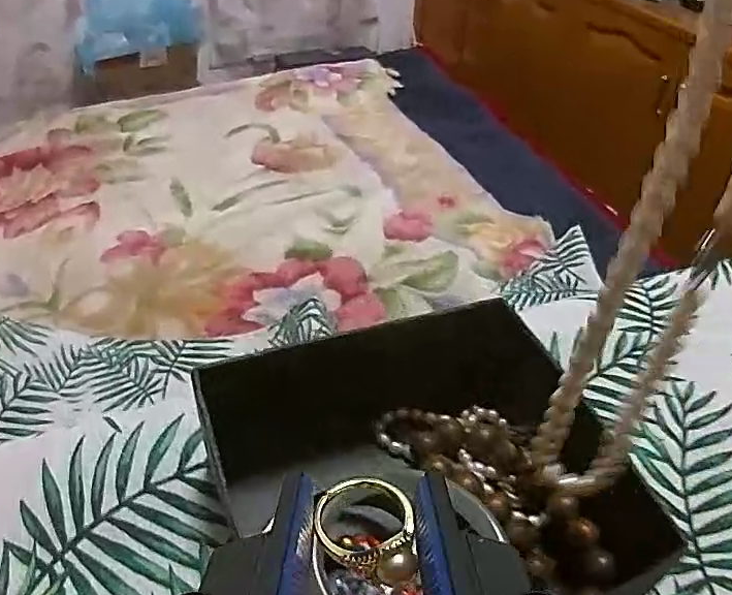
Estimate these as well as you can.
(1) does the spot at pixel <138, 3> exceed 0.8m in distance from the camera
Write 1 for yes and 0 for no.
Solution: 1
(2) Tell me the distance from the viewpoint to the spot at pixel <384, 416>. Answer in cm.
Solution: 26.1cm
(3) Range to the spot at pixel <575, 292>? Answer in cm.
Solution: 74.4cm
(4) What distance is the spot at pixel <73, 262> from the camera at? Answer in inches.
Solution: 31.4in
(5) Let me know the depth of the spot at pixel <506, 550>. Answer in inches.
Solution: 3.7in
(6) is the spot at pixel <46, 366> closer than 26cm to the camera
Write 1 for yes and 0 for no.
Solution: 0
